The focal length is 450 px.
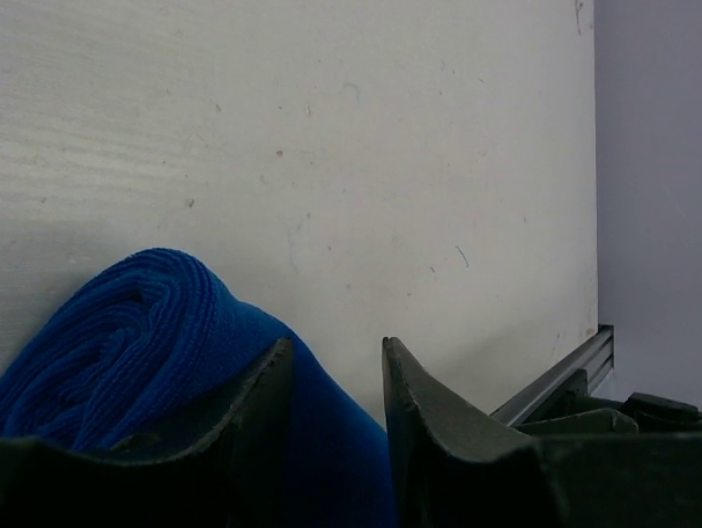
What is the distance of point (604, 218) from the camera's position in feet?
2.32

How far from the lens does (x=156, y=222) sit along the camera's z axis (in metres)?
0.15

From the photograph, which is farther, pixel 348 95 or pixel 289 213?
pixel 348 95

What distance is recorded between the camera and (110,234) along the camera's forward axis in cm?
14.4

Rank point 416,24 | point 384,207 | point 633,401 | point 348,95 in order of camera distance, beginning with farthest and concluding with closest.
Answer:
point 633,401, point 416,24, point 384,207, point 348,95

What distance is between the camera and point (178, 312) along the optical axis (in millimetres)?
120

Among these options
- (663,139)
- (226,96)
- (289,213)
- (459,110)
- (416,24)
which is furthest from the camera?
(663,139)

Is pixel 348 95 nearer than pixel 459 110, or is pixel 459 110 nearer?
pixel 348 95

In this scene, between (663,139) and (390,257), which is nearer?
(390,257)

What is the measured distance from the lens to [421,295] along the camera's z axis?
28.5cm

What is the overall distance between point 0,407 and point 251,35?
155 mm

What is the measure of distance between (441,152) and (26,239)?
0.24 meters

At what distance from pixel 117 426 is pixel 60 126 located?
0.288 ft

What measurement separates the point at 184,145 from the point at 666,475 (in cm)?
16.5

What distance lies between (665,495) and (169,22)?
184 millimetres

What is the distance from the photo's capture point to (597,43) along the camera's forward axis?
684 millimetres

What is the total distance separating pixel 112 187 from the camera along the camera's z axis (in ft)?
0.47

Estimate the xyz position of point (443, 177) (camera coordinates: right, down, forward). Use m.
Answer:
(0.063, -0.059, 0.306)

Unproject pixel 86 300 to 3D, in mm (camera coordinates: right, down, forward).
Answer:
(-75, 10, 129)

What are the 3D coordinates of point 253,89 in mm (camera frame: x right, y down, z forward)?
(-40, -71, 186)

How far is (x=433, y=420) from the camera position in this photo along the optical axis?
80 mm

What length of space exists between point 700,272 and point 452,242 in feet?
1.78

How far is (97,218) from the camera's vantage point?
14.1 centimetres
